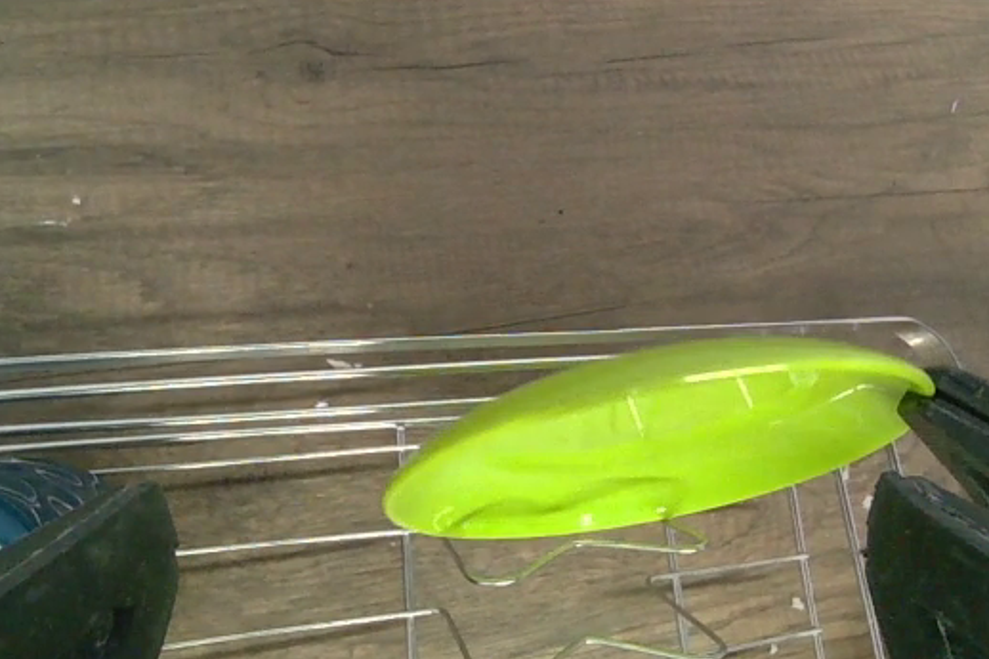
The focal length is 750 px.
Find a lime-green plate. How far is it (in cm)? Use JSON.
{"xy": [650, 436], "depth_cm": 17.7}
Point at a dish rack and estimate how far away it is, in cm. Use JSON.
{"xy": [285, 436], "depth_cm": 30.7}
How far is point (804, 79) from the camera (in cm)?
43.5
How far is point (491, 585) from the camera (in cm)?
30.9
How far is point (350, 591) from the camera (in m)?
0.29
